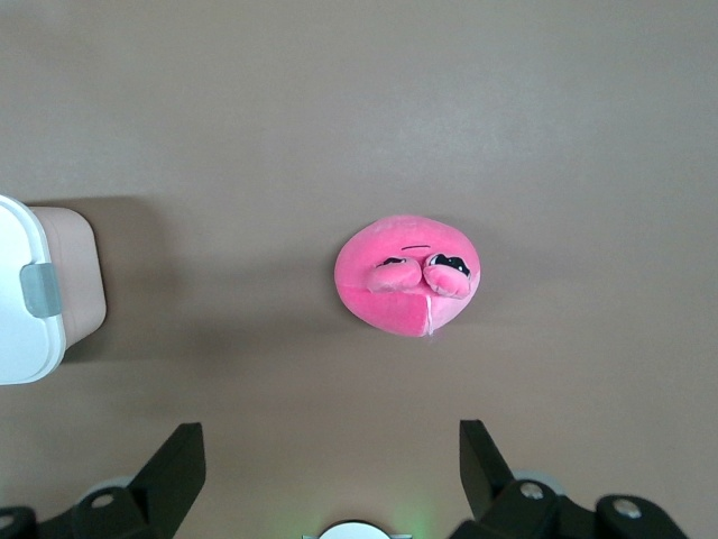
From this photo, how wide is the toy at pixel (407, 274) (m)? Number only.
0.170
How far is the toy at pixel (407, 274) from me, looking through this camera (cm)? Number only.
45.0
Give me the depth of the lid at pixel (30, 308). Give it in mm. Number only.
503
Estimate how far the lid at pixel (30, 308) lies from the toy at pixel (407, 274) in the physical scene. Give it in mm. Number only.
440
